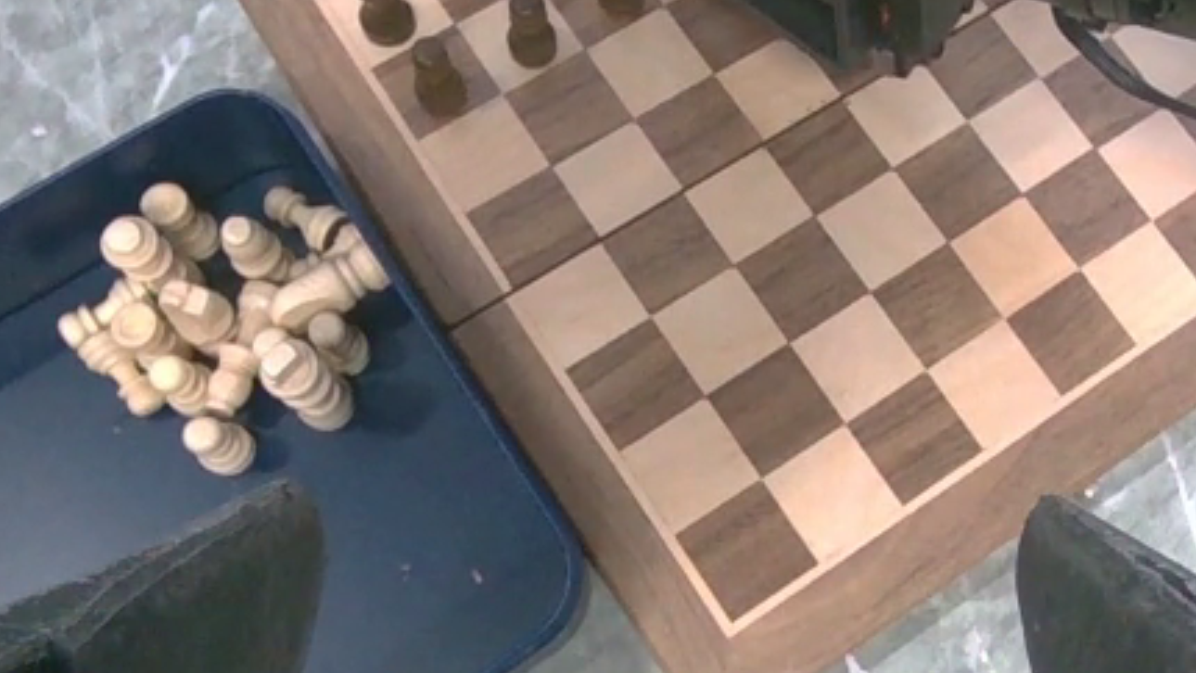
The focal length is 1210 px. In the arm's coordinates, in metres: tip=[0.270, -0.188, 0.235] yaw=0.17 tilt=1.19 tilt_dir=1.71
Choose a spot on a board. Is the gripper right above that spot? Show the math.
Board: at (835, 301)
Where the gripper would land: (642, 637)
Error right in the picture ≈ 0.057 m
Error up in the picture ≈ 0.102 m
Picture right, in the arm's axes = (cos(yaw), sin(yaw)) = (cos(0.17), sin(0.17)) = (0.986, 0.169)
Picture up, in the arm's axes = (-sin(yaw), cos(yaw)) = (-0.169, 0.986)
Move = error right × picture right + error up × picture up = 0.057 × (0.986, 0.169) + 0.102 × (-0.169, 0.986) = (0.039, 0.110) m
New position = tip + move = (0.270, -0.188) + (0.039, 0.110) = (0.309, -0.078) m
Length of the move = √(0.039² + 0.110²) = 0.117 m
Lined up (within 0.02 m)? 0.117 ≥ 0.02, so no
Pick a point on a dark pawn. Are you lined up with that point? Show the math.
Dark pawn: at (385, 18)
Where the gripper would land: (642, 637)
Error right in the picture ≈ -0.086 m
Error up in the picture ≈ 0.188 m
Picture right, in the arm's axes = (cos(yaw), sin(yaw)) = (cos(0.17), sin(0.17)) = (0.986, 0.169)
Picture up, in the arm's axes = (-sin(yaw), cos(yaw)) = (-0.169, 0.986)
Move = error right × picture right + error up × picture up = -0.086 × (0.986, 0.169) + 0.188 × (-0.169, 0.986) = (-0.117, 0.171) m
New position = tip + move = (0.270, -0.188) + (-0.117, 0.171) = (0.153, -0.017) m
Length of the move = √((-0.117)² + 0.171²) = 0.207 m
Lined up (within 0.02 m)? 0.207 ≥ 0.02, so no
